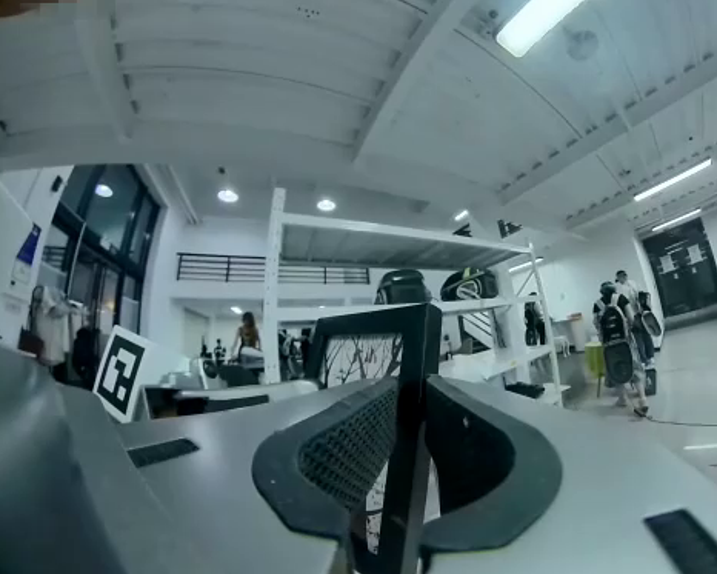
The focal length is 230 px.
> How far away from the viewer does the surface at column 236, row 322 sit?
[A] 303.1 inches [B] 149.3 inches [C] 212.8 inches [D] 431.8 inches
[A]
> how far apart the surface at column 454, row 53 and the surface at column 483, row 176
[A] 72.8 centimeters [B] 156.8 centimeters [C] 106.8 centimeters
[B]
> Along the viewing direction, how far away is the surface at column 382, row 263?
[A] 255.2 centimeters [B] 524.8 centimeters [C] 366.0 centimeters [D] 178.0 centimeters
[D]
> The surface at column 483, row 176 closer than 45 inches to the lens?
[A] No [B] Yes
[A]
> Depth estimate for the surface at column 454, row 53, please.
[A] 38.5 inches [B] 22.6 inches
[A]
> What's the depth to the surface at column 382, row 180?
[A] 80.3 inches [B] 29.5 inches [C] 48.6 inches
[A]
